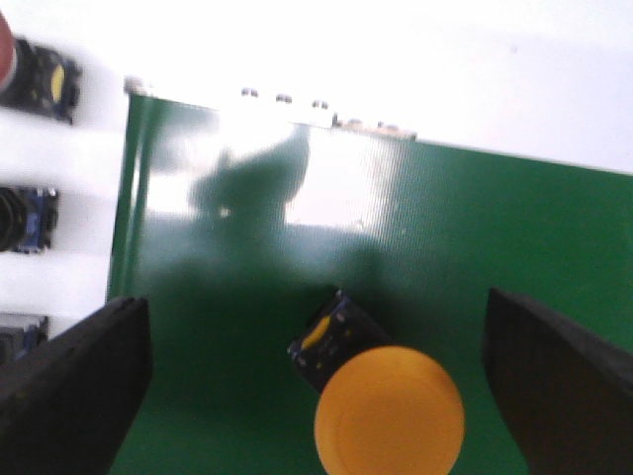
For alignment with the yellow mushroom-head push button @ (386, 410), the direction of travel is right.
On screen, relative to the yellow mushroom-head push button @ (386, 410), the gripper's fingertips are higher.
